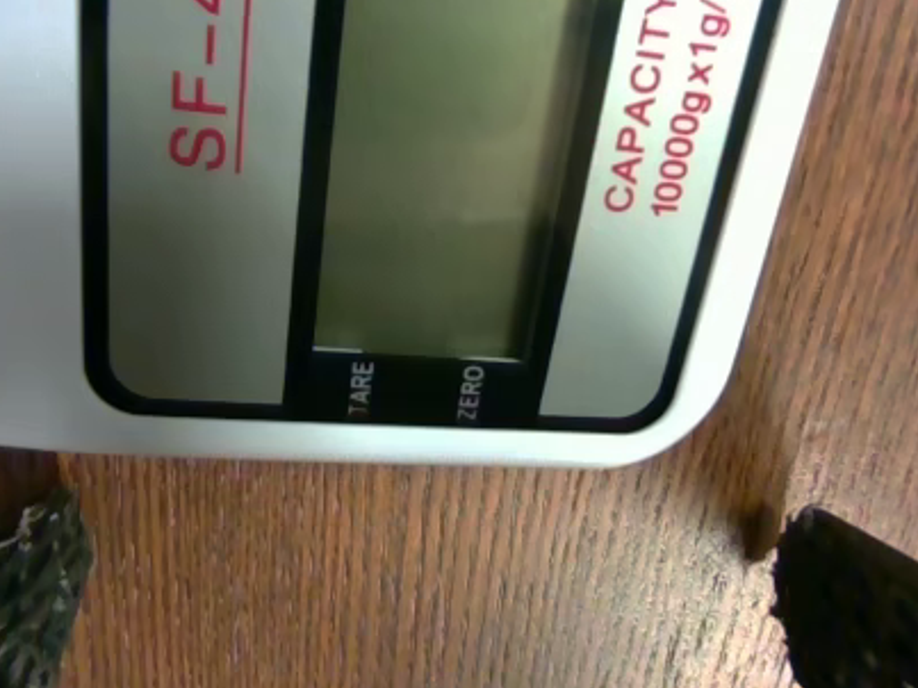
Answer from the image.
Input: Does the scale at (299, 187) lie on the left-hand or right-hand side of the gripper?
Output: Left
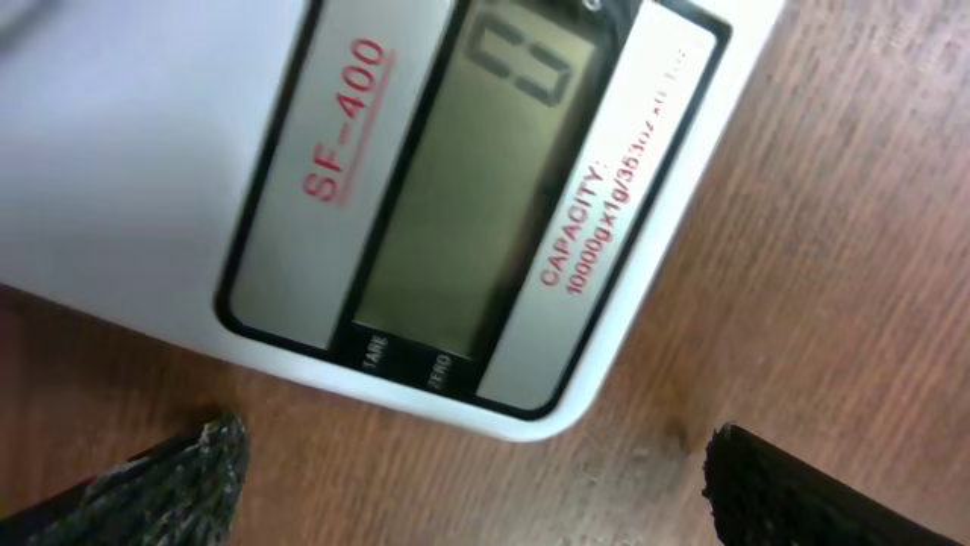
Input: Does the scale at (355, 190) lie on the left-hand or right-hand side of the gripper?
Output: Left
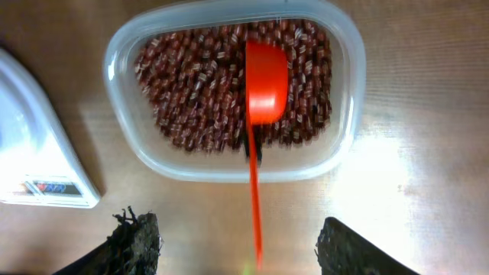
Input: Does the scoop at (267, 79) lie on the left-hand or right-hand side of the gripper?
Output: Right
